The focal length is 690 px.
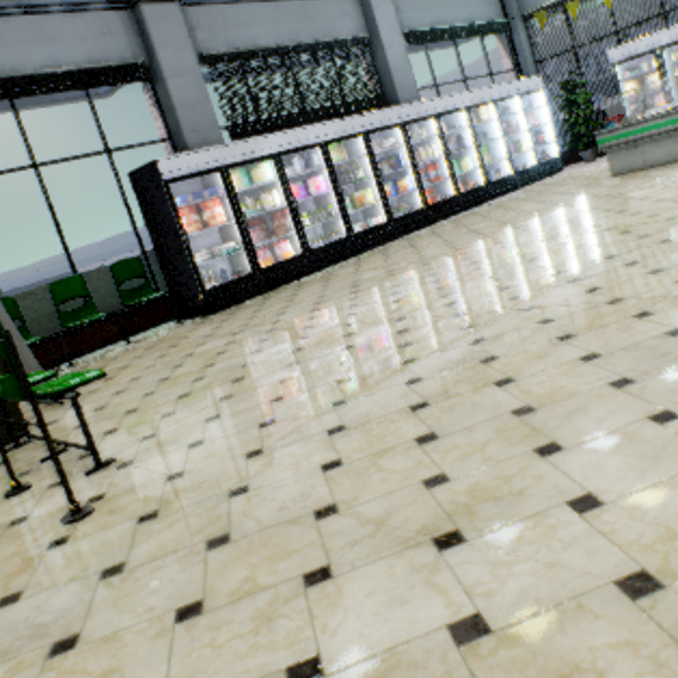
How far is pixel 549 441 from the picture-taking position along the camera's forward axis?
2.70m

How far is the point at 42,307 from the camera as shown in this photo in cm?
969

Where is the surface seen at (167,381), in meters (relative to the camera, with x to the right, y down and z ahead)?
(-1.52, 0.35, 6.23)

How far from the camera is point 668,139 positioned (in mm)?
10526

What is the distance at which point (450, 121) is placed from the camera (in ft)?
44.5

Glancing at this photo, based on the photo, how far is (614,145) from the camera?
11.1 metres

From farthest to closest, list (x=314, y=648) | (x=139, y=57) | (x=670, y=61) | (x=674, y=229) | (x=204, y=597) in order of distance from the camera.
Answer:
1. (x=670, y=61)
2. (x=139, y=57)
3. (x=674, y=229)
4. (x=204, y=597)
5. (x=314, y=648)

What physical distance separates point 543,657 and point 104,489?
111 inches

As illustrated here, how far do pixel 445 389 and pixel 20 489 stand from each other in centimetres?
264

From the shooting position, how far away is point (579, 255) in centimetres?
592

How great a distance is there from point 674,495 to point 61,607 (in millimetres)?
2177

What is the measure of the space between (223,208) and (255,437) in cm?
710

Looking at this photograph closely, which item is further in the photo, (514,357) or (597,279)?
(597,279)

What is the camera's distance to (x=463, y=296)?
5781 millimetres

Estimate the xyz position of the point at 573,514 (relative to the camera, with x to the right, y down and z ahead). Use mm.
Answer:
(727, 535, 2165)

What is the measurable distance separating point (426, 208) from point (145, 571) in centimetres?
1093

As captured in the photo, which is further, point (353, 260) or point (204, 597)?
point (353, 260)

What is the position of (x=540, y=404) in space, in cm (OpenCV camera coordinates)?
(90, 28, 307)

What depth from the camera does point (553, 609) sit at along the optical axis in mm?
1789

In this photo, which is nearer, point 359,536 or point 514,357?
point 359,536

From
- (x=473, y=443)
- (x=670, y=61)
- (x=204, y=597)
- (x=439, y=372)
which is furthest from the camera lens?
(x=670, y=61)

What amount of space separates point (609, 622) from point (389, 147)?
11.5 m

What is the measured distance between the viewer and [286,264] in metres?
10.7
